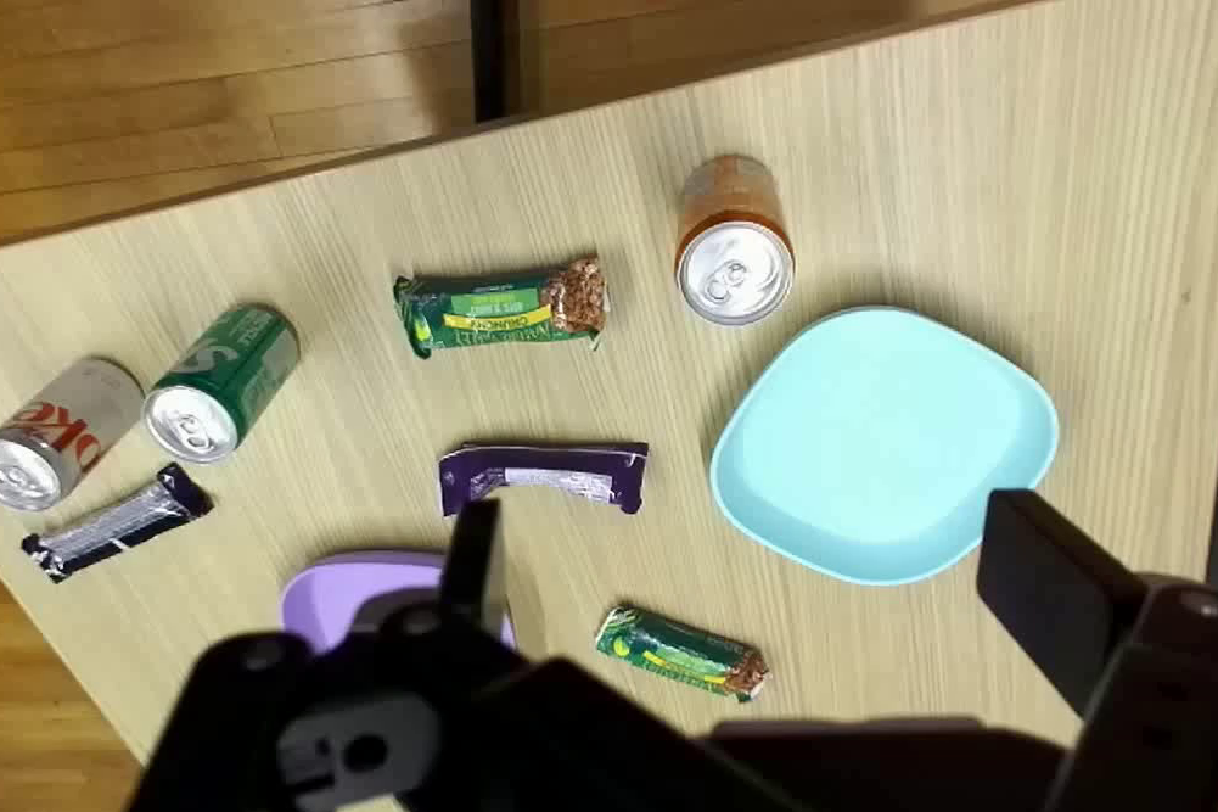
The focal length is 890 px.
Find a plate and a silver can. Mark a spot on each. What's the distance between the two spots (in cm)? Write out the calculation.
Plate: pixel (890, 424), depth ≈ 57.1 cm
Silver can: pixel (35, 458), depth ≈ 52.9 cm
Gap in the image plane ≈ 52.4 cm
Depth gap = 57.1 - 52.9 = 4.2 cm
Total distance = √(gap in the image plane² + depth gap²) = √(52.4² + 4.2²) = 52.6 cm
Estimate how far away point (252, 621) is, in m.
0.735
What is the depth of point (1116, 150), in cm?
46.9
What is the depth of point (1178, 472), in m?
0.567
